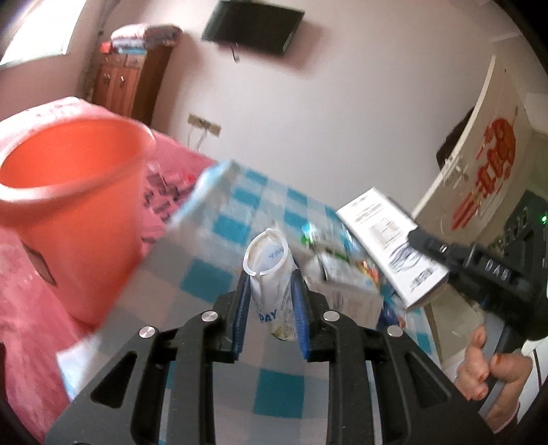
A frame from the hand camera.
Between the point at x=254, y=258 and the point at x=316, y=151, which is at greater depth?
The point at x=316, y=151.
What is the depth value of the point at x=213, y=212?
0.317 m.
Please report the distance between the lens and the point at x=134, y=206.
0.169 m.
Out of the point at x=188, y=166 and the point at x=188, y=111, which is closer in?
The point at x=188, y=166.
What is the depth value of the point at x=158, y=140?
0.657 m.
